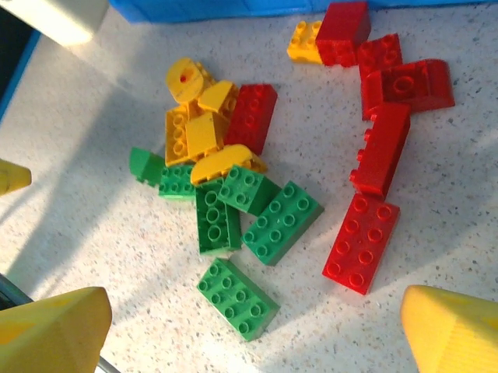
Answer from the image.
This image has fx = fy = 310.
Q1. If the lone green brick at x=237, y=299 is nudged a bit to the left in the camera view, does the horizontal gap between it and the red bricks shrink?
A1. No.

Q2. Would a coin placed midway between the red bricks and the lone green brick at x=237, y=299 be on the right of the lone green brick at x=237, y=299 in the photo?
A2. Yes.

